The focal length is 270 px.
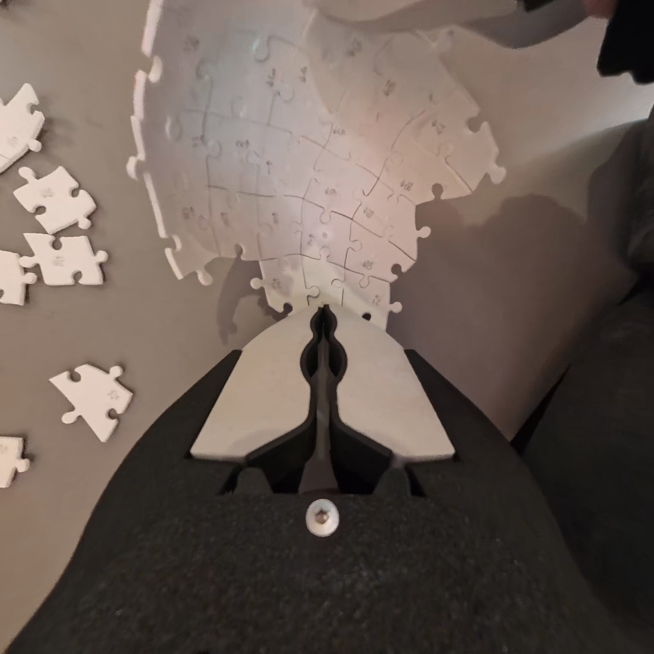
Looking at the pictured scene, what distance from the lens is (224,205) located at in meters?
0.11

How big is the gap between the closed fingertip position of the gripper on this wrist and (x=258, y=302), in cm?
3.9

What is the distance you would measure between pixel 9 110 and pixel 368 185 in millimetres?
187

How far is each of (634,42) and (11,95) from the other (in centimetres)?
25.8

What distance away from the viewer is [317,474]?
151 millimetres

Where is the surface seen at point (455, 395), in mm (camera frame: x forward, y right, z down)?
(78, 37, 19)

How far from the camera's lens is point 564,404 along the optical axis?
150mm

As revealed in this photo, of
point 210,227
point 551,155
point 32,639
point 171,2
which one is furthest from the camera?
point 551,155

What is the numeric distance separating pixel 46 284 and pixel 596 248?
32.2 cm

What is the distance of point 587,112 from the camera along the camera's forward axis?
0.18 metres

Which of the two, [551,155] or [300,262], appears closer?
[300,262]

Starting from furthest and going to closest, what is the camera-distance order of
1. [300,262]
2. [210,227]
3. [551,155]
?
[551,155], [300,262], [210,227]

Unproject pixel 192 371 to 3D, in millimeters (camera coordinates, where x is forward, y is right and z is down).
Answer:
(147, -72, 24)

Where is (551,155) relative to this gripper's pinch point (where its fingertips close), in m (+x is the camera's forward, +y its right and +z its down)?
(0.035, 0.147, -0.101)

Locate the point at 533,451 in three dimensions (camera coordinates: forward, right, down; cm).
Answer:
(15.0, 11.3, 6.8)

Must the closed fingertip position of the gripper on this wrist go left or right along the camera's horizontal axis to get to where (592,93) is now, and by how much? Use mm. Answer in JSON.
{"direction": "right", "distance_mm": 179}

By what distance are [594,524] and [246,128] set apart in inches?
8.44

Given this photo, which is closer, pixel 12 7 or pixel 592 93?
pixel 12 7

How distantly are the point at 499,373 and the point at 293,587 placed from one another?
16.6 centimetres

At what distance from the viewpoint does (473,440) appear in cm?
6.6

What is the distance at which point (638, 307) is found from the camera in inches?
6.28

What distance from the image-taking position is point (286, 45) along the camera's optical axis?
0.09 m

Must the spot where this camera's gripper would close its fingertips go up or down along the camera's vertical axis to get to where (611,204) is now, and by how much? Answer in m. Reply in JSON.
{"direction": "up", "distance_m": 0.071}

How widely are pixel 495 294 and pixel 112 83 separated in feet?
0.82

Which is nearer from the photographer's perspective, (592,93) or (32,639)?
(32,639)

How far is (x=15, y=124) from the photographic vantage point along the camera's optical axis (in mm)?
140

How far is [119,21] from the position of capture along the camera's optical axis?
0.502ft
